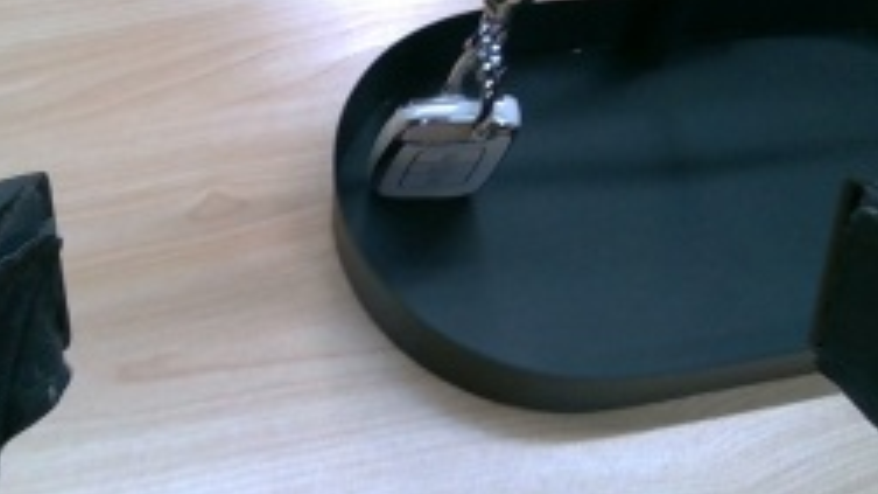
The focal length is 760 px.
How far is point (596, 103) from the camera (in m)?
0.31
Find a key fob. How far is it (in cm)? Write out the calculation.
Location: (439, 148)
Edge pixels: (372, 147), (505, 147)
Apparent size = 505 - 372 = 133 px
Real size ≈ 4.2 cm
Distance = focal length · real size / apparent size = 760 · 4.2 / 133 = 24.0 cm
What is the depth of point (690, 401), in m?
0.24
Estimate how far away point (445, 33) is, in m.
0.29
